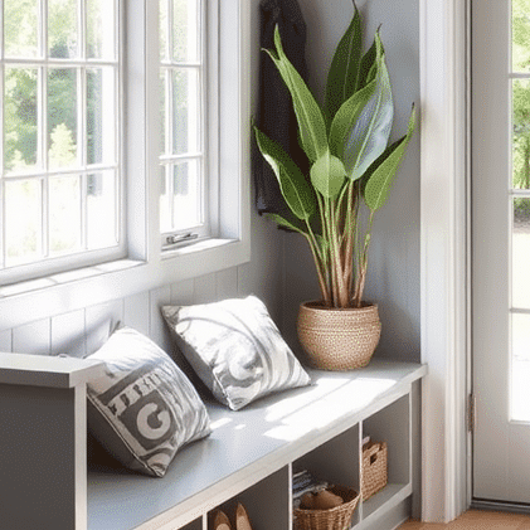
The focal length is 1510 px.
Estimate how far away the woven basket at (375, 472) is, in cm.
466.0
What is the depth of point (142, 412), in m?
3.596
